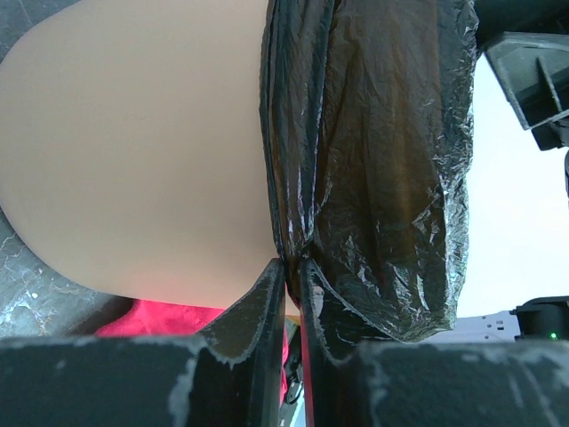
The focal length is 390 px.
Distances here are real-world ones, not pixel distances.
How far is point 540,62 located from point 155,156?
0.238 meters

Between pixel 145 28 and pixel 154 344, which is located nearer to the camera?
pixel 154 344

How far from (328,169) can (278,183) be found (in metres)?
0.018

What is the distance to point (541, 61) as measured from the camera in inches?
9.20

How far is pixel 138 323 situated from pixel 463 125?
0.266 meters

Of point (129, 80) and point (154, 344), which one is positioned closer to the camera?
point (154, 344)

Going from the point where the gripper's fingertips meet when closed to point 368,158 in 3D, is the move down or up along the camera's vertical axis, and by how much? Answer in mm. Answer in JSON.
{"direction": "up", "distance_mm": 37}

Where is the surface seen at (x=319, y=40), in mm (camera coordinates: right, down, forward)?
(12, -56, 125)

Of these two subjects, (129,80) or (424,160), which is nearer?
(424,160)

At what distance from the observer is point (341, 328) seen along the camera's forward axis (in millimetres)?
79

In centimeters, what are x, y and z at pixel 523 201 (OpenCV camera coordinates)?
(47.3, -2.4, 74.2)

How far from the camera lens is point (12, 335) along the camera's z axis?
238 millimetres

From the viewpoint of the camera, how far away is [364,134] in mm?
127

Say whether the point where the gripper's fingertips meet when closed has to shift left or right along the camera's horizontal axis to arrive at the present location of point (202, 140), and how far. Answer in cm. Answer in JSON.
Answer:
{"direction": "left", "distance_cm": 3.7}

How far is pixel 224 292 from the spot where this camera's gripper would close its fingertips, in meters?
0.074

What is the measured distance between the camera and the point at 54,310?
0.263 m

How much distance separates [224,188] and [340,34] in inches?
3.08

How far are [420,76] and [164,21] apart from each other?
0.362 feet

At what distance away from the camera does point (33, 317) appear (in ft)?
0.817

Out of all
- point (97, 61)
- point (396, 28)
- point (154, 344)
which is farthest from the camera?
point (97, 61)

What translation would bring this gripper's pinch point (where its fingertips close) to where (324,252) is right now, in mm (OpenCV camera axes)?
(12, -5, -10)

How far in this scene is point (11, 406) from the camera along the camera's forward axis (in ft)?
0.100

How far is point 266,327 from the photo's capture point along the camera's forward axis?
0.081 meters

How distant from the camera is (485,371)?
3.1 centimetres

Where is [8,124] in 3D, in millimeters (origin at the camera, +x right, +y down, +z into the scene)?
(-144, -46, 204)

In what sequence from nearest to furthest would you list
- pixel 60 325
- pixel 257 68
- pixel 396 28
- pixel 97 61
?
pixel 396 28, pixel 257 68, pixel 97 61, pixel 60 325
